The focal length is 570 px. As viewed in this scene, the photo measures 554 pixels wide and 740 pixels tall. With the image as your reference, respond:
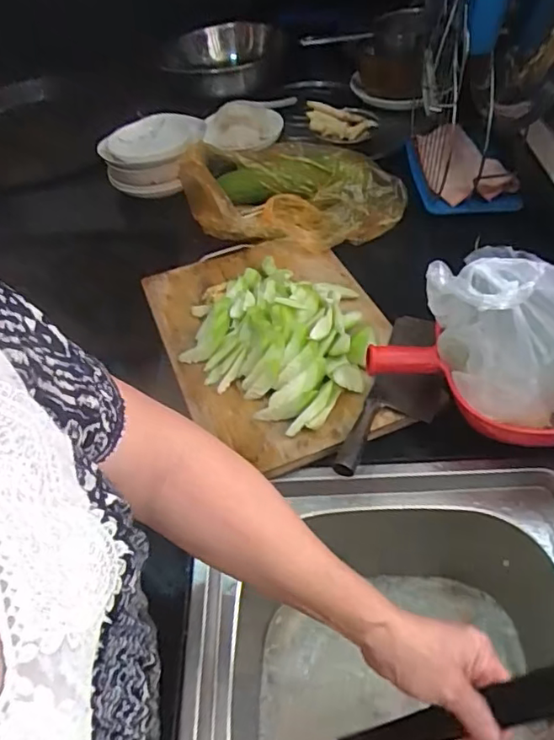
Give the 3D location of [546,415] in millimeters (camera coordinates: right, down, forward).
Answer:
(278, 46, 588)

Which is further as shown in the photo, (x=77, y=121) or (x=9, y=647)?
(x=77, y=121)

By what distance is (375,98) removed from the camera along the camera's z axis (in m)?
1.143

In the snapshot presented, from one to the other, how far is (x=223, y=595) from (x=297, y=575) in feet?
0.572

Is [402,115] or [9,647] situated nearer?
[9,647]

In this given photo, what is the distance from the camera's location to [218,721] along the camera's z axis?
499mm

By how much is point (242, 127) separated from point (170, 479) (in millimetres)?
824

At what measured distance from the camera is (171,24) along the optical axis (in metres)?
1.296

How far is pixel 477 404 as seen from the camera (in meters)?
0.573

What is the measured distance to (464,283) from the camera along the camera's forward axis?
48.1 cm

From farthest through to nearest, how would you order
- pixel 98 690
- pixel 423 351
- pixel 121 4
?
pixel 121 4
pixel 423 351
pixel 98 690

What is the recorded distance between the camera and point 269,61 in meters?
1.275

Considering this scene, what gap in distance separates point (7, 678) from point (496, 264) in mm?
453

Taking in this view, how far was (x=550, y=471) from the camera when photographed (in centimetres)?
61.7

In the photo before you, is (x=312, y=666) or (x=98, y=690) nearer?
(x=98, y=690)

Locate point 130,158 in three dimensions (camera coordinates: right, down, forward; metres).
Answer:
(-0.243, -0.351, 0.948)

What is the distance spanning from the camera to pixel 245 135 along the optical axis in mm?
1053

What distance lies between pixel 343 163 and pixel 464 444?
1.598 ft

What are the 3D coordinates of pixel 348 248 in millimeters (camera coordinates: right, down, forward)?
(112, -190, 890)

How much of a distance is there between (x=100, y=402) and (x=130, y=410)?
0.202 feet

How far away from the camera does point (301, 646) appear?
69.2 centimetres

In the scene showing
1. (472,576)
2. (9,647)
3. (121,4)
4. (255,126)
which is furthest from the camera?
(121,4)

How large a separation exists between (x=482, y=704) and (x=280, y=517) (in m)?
0.202
